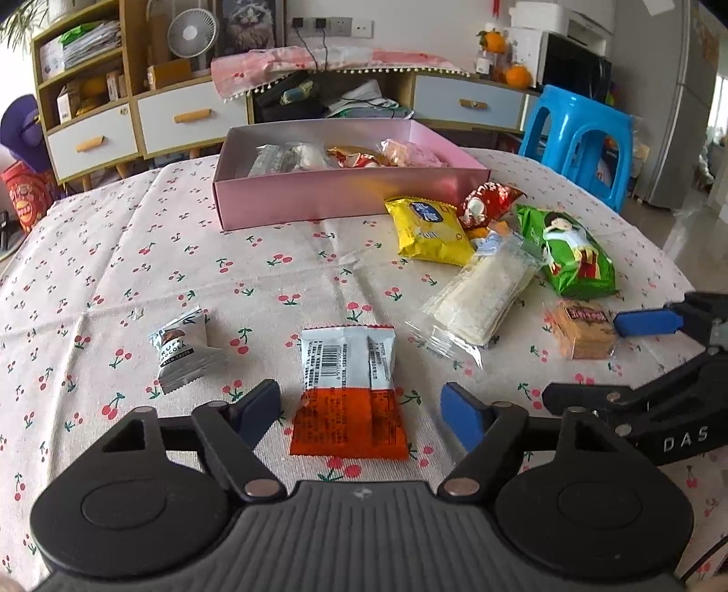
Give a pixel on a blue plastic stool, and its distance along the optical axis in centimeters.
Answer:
[578, 136], 75.1 centimeters

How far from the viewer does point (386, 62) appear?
88.3 centimetres

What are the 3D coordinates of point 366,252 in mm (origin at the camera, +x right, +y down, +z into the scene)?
(4, -42, 251)

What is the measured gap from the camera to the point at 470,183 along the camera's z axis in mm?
294

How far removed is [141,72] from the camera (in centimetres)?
72.6

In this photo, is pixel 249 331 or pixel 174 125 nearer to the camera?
pixel 249 331

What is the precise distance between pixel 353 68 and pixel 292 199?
0.909 m

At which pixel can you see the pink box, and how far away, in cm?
(345, 200), 27.6 cm

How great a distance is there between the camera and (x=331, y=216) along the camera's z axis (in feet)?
0.933

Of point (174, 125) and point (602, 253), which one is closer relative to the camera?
point (602, 253)

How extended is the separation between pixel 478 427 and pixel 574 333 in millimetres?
119

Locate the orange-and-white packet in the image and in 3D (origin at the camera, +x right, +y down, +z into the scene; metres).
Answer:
[347, 391], at (-0.006, 0.037, 0.150)

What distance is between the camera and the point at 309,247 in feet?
0.822

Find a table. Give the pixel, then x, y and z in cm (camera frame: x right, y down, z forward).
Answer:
[136, 254], at (-19.2, -4.7, 24.1)

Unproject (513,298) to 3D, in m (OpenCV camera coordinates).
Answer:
(0.096, -0.007, 0.200)

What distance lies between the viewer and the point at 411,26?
991mm

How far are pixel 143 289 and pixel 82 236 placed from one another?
0.167 m

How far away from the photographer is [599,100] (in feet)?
3.310

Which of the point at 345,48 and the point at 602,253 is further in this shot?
the point at 345,48

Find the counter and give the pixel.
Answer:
(272, 273)

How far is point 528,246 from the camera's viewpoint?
22.9 centimetres

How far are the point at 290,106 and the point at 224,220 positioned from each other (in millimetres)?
855
